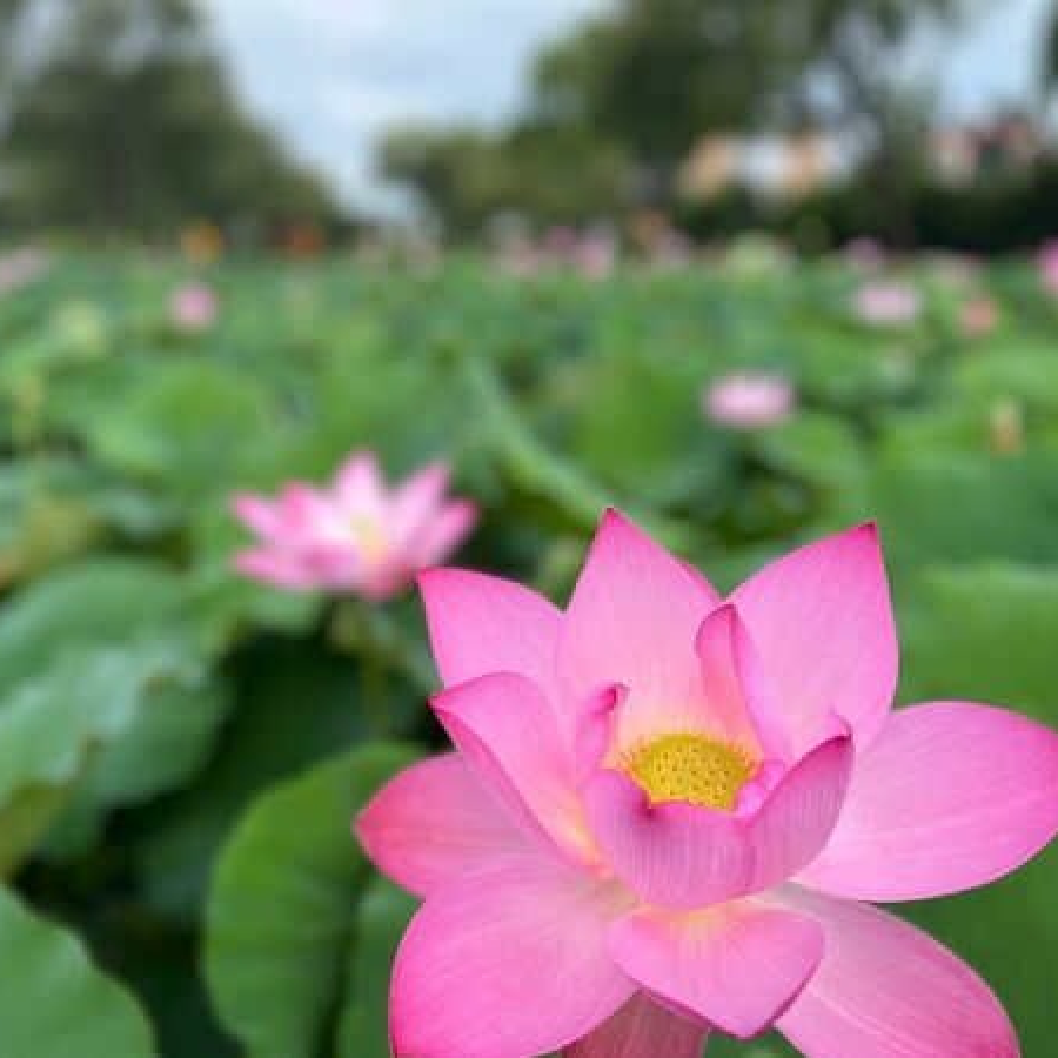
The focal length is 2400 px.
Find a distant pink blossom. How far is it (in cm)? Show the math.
Position in the image: (353, 530)
Edges: (236, 558), (476, 513)
Span in pixels = √((476 − 236)² + (558 − 513)²) = 244 px
Real span ≈ 22.9 cm
Depth = focal length × real span ÷ span in pixels = 2400 × 22.9 ÷ 244 = 225.2 cm
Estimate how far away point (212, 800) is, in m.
2.27
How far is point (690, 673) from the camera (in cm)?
136.5
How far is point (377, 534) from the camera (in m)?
2.29
